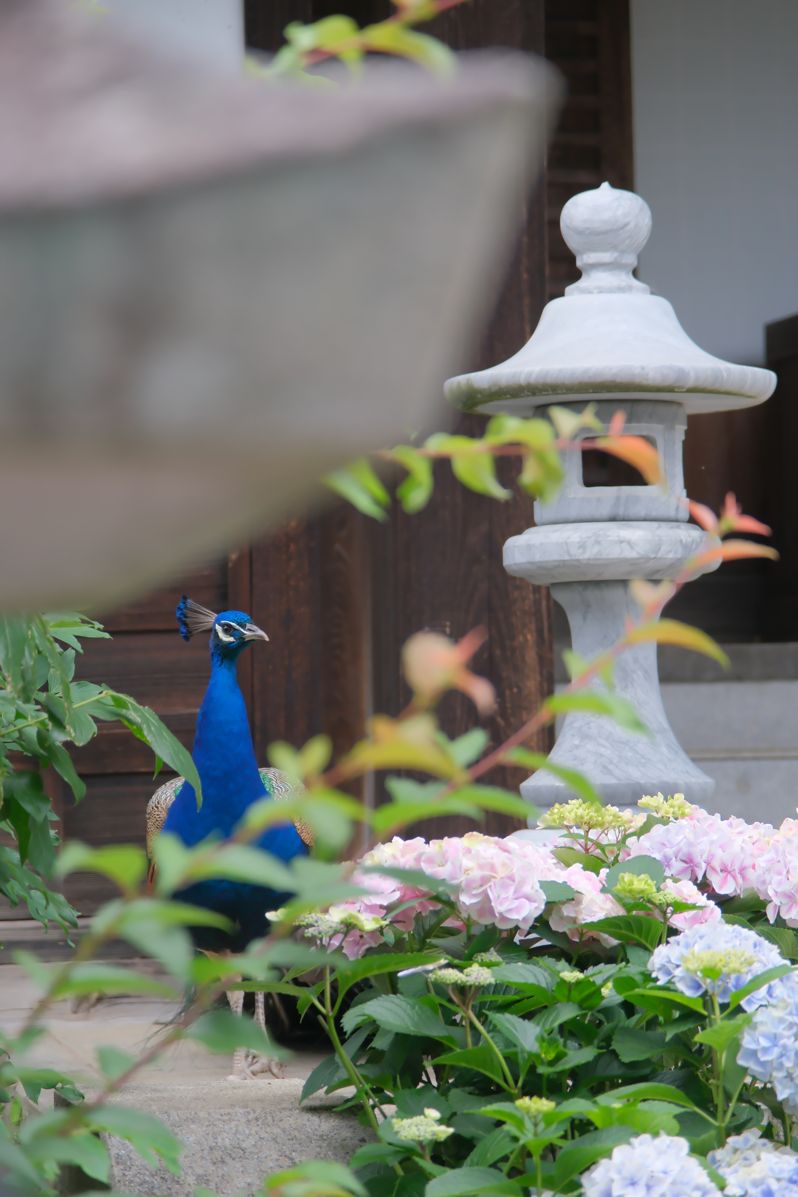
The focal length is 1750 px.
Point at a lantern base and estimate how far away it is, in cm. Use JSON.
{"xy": [604, 738], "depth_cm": 290.7}
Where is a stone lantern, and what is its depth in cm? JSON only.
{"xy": [613, 518], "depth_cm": 296.3}
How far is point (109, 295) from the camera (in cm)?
141.3
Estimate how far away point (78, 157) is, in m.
1.421
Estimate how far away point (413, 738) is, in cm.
147.0
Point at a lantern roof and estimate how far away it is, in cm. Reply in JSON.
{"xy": [609, 332], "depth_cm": 292.4}
